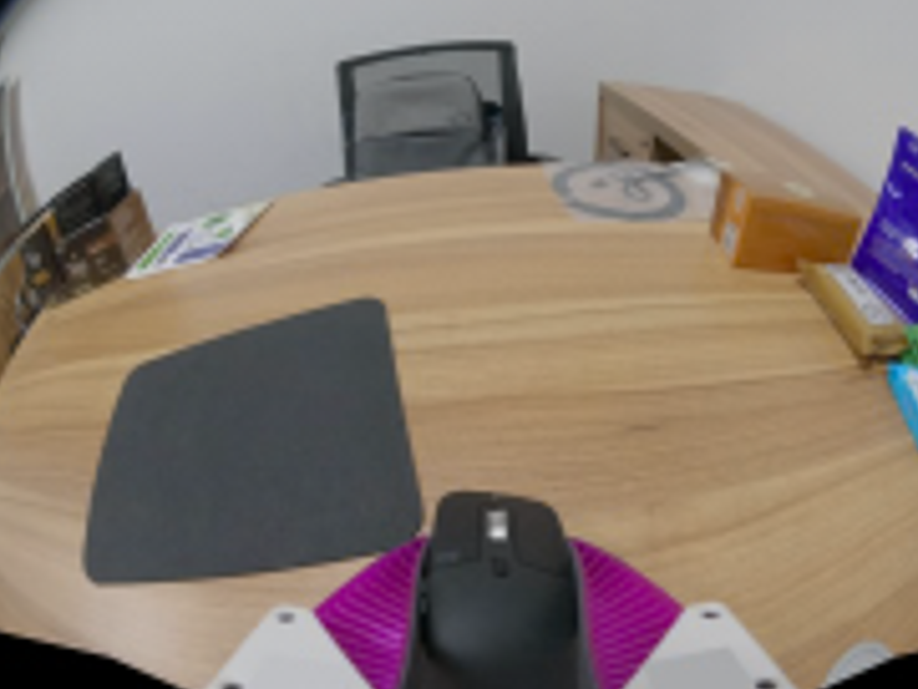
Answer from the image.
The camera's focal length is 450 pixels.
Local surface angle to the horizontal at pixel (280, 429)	0 degrees
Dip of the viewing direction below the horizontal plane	42 degrees
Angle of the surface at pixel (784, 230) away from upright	4 degrees
